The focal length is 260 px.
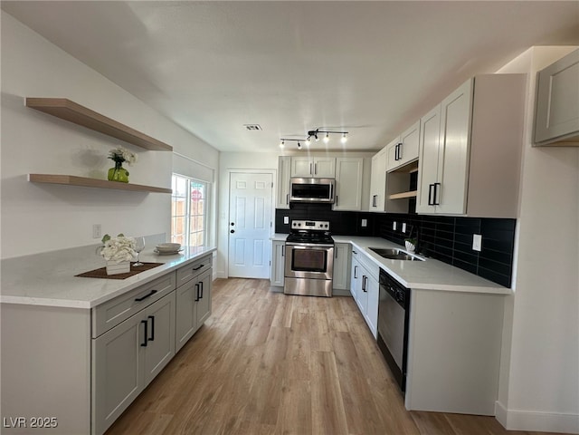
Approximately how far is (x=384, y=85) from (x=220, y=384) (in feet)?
8.78

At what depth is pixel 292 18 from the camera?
1394 mm

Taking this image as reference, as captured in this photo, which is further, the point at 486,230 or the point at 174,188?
the point at 174,188

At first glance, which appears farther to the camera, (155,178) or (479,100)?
(155,178)

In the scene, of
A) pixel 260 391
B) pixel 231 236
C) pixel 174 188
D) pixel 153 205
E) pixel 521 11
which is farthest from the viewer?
pixel 231 236

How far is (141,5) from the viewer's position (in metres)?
1.34

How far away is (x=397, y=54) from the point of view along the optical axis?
1.68 meters

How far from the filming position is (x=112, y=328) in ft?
4.78

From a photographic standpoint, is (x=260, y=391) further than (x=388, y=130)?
No

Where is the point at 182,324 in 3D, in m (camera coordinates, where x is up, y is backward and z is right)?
(-0.95, -2.31, -0.95)

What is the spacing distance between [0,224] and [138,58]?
1.33 metres

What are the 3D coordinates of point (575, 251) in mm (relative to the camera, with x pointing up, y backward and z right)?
(-205, -1570, 1728)

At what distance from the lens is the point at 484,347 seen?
1736mm

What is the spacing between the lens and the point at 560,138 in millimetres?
1393

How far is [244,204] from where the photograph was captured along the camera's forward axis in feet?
15.8

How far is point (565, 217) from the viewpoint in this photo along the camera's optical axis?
61.8 inches

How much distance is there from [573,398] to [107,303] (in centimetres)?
285

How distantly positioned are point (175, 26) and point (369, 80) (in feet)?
4.53

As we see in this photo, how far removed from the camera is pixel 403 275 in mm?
1934

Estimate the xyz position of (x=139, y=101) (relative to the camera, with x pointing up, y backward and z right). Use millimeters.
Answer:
(1147, -2588, -1489)

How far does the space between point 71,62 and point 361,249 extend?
321cm

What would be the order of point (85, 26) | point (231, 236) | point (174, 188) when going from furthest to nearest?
point (231, 236) > point (174, 188) > point (85, 26)

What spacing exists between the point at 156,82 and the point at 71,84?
0.58 m
